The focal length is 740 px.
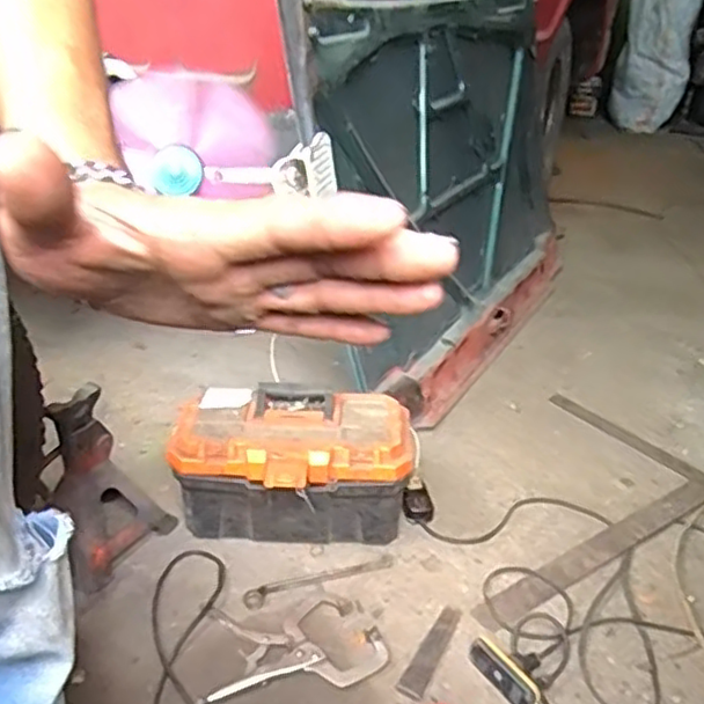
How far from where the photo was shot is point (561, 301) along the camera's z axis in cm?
221.7

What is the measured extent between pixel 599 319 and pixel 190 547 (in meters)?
1.37

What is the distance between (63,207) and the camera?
0.24 m

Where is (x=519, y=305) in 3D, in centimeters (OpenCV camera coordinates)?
(47.7, -13.4, 214.3)

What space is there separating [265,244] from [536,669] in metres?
0.97

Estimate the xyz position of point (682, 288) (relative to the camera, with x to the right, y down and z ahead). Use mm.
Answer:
(995, -190, 2278)

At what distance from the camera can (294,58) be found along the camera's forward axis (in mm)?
1217

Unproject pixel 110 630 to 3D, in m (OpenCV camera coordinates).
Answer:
(-0.365, 0.421, 1.111)

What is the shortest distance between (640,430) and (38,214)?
62.33 inches

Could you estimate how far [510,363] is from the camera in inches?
74.11

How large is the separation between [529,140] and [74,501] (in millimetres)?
1685

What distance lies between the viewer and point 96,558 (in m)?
1.17

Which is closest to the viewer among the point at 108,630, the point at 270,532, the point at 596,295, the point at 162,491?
the point at 108,630

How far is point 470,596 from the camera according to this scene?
3.889 ft

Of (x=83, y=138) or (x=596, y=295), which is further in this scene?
(x=596, y=295)

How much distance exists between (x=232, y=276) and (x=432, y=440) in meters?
1.32

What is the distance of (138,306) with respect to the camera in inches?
12.68

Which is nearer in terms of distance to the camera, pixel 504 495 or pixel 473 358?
pixel 504 495

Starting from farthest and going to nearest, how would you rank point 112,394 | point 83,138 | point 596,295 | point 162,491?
point 596,295, point 112,394, point 162,491, point 83,138

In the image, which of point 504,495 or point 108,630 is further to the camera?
point 504,495

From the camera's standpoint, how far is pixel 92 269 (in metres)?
0.28

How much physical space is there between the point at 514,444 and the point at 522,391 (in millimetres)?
215

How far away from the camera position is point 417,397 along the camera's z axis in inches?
61.51
